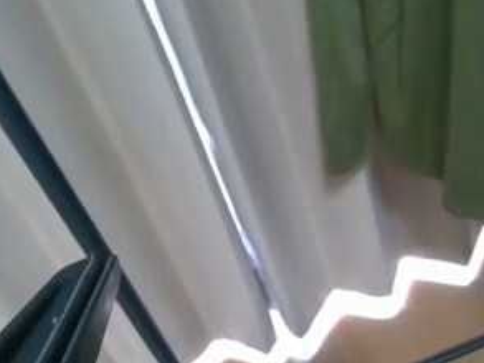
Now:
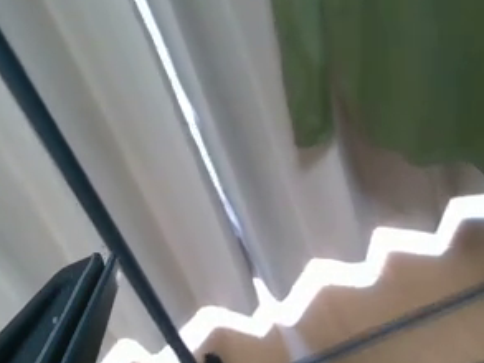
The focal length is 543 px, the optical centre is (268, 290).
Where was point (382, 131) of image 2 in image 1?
[428, 167]
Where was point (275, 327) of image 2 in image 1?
[289, 361]
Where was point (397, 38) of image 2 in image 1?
[456, 68]
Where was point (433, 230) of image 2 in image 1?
[464, 261]
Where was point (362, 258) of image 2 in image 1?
[388, 290]
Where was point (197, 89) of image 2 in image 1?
[215, 112]
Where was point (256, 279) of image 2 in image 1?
[273, 311]
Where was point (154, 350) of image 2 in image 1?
out of view
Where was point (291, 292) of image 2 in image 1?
[311, 327]
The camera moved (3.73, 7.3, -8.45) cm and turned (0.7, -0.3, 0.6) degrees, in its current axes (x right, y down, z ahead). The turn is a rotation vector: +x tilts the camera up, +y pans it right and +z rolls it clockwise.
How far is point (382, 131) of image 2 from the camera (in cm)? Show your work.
Match in image 1: (428, 167)
Lens distortion: small
Corrected for the turn = (428, 167) rotated by (-0.7, 0.3, -0.6) degrees = (429, 172)
Parallax in x = 429 - 382 = 47 px
Pixels from centre = 429 - 268 = 161 px
Depth = (focal length × move right - pixels from centre × move ahead) / parallax = (543 × 3.73 - 161 × (-8.45)) / 47 = (2025.39 - (-1360.45)) / 47 = 3385.84 / 47 = 72.0 cm
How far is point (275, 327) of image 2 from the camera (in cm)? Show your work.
Match in image 1: (289, 361)
Lens distortion: small
Corrected for the turn = (289, 361) rotated by (-0.7, 0.3, -0.6) degrees = (293, 368)
Parallax in y = 368 - 327 = 41 px
Pixels from centre = 368 - 290 = 78 px
Depth = (focal length × move down - pixels from centre × move ahead) / parallax = (543 × 7.3 - 78 × (-8.45)) / 41 = (3963.9 - (-659.1)) / 41 = 4623 / 41 = 112.8 cm
